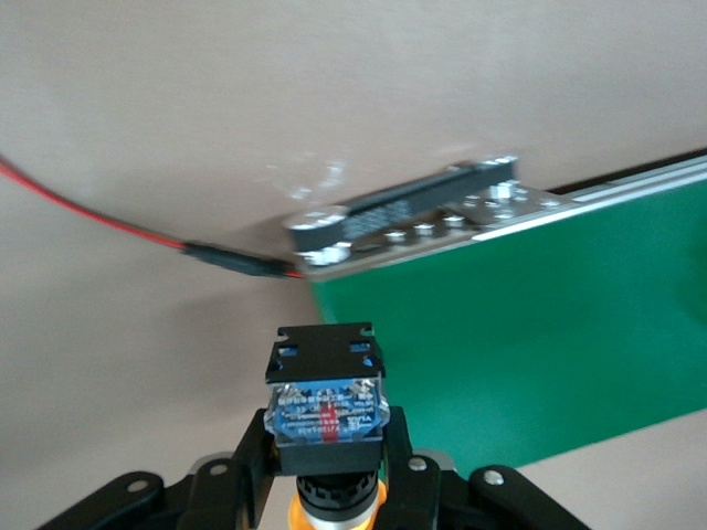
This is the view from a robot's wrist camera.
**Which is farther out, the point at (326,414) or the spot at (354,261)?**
The spot at (354,261) lies farther out.

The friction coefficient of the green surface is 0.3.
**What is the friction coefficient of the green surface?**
The friction coefficient of the green surface is 0.3.

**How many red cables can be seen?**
One red cable.

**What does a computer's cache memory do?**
It keeps often-used data close to the processor so that it can be reached quickly.

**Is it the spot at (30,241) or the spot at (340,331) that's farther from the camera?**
The spot at (30,241), I'd say.

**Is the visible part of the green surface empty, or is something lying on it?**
The visible part of the green surface looks empty.

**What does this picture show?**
A black robot gripper with a small blue circuit board is near a flat green surface with a metal edge, and a red cable runs across a pale background.

